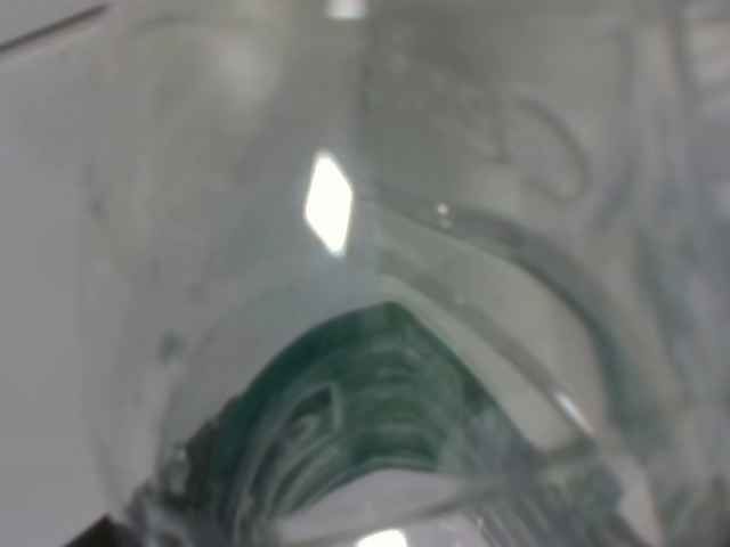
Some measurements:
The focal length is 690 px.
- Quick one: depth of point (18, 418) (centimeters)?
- 29.1 centimeters
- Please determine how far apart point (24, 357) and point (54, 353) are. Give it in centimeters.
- 1.2 centimeters
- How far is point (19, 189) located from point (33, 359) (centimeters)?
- 7.3 centimeters
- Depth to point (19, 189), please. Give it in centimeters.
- 30.2 centimeters
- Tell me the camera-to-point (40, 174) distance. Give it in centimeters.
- 30.4 centimeters
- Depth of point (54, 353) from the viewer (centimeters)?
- 29.5 centimeters
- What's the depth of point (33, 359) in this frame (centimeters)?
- 29.4 centimeters
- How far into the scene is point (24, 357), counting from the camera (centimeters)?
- 29.4 centimeters
